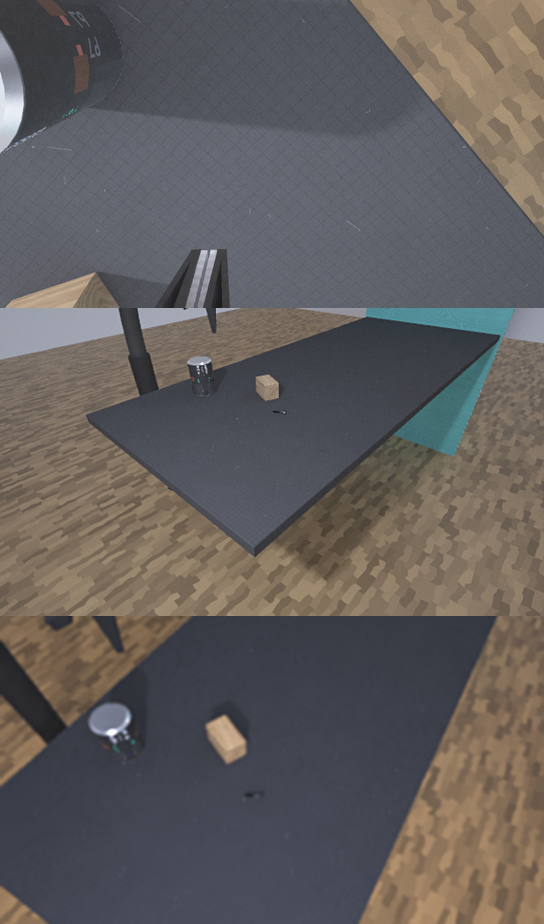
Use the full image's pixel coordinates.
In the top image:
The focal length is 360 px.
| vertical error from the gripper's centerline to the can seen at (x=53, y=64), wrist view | Up: 46 millimetres. |
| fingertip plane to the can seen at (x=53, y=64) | 76 millimetres. |
